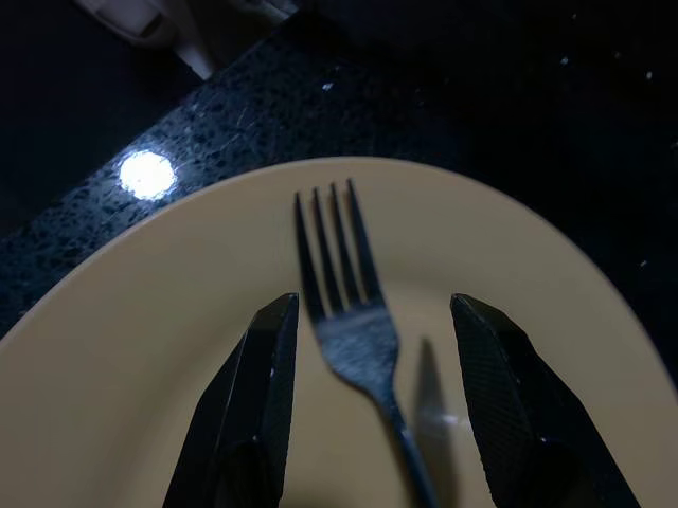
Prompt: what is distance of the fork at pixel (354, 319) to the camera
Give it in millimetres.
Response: 126

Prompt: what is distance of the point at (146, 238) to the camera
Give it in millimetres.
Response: 107

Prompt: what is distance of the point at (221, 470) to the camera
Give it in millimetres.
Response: 62

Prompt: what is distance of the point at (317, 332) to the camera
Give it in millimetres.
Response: 123

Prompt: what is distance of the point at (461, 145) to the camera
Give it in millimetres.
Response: 173

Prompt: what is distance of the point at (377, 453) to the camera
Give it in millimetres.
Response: 115

